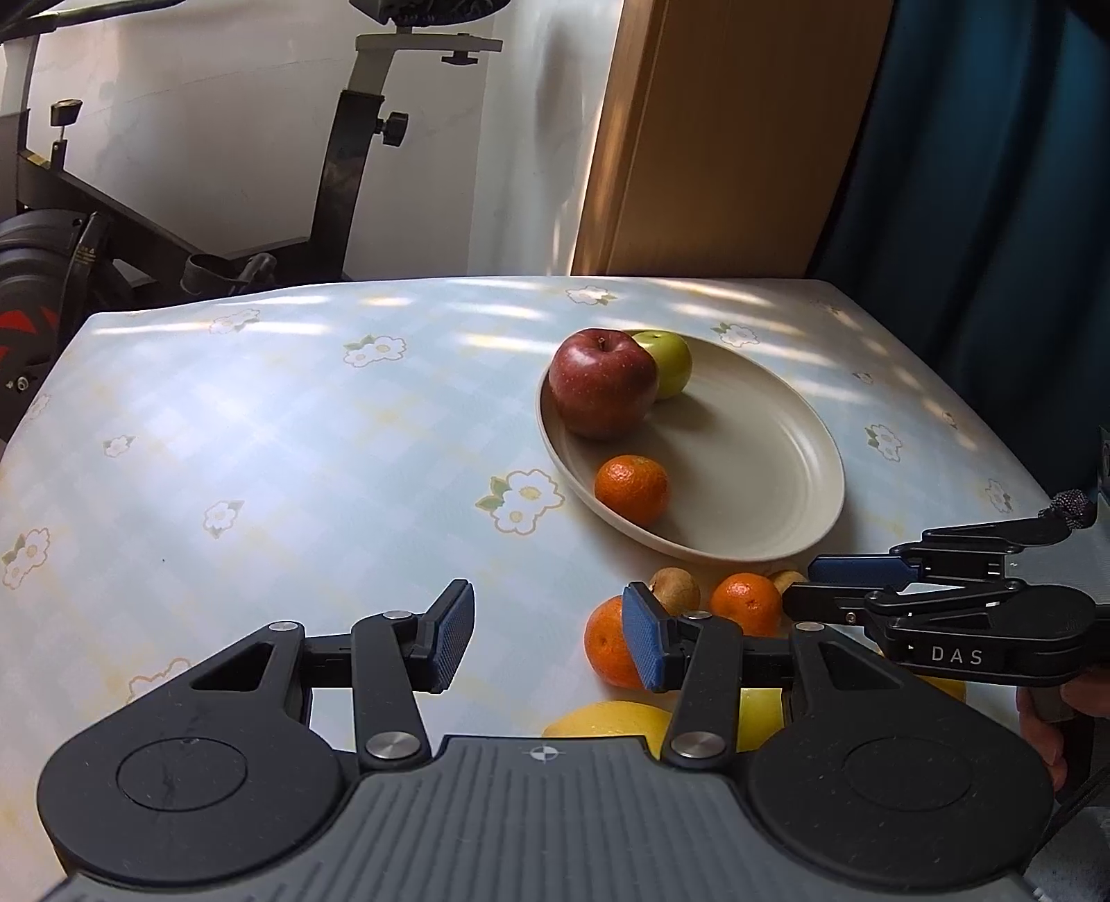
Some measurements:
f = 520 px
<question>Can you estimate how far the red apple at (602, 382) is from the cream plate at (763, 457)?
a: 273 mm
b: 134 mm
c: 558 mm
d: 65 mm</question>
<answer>b</answer>
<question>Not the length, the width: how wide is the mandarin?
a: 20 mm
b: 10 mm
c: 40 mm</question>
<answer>c</answer>
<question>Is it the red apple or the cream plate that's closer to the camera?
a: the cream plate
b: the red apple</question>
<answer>b</answer>
